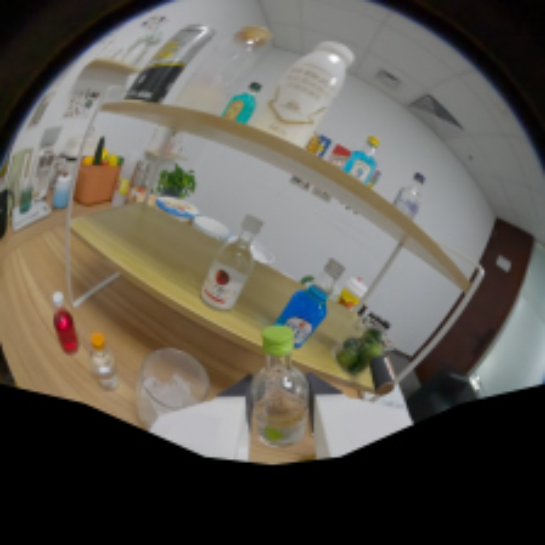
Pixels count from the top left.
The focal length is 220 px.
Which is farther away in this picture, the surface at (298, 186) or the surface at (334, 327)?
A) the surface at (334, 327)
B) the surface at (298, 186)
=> B) the surface at (298, 186)
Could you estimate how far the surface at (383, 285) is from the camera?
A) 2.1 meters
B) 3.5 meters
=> A) 2.1 meters
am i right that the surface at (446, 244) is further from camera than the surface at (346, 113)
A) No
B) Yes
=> B) Yes
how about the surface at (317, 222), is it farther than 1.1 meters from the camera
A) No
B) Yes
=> B) Yes
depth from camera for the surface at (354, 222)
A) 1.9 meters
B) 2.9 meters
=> A) 1.9 meters
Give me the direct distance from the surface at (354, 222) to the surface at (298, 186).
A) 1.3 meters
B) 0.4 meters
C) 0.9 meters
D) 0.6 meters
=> D) 0.6 meters
